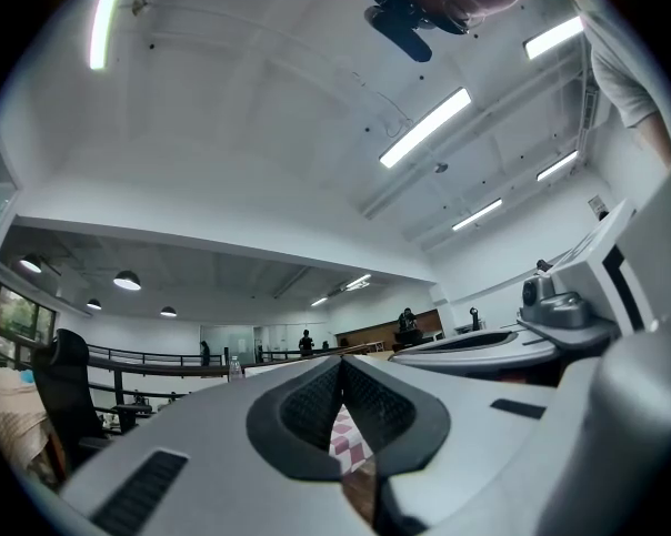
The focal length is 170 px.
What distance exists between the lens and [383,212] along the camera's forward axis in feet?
11.668

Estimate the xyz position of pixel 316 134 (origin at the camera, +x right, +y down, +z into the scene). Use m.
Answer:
(-0.284, -1.940, 2.068)

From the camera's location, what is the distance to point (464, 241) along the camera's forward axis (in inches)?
157.43

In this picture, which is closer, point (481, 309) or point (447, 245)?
point (481, 309)

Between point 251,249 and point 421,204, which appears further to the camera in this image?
point 421,204

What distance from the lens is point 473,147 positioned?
6.822 feet

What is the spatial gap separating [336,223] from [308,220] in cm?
53.8

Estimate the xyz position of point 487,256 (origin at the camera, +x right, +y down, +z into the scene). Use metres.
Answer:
(3.981, -0.313, 3.520)

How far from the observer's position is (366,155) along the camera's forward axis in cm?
243.2

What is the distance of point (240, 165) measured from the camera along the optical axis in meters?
2.027

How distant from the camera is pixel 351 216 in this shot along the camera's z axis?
3.105 m

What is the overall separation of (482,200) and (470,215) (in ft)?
2.929

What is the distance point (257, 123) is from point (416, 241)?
4.486 m

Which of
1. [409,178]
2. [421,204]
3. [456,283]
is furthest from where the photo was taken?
[456,283]

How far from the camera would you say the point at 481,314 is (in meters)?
3.577

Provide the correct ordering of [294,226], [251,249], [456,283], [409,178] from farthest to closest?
[456,283] > [409,178] > [294,226] > [251,249]

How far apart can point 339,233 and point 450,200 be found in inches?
111.03

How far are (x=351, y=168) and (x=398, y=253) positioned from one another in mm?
2061

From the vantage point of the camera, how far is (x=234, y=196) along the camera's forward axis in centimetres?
181.1

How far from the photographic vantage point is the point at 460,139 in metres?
1.889

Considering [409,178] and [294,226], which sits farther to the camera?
[409,178]

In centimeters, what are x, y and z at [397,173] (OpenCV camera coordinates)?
(112.0, -173.3, 274.0)

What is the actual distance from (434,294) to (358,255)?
10.839 ft
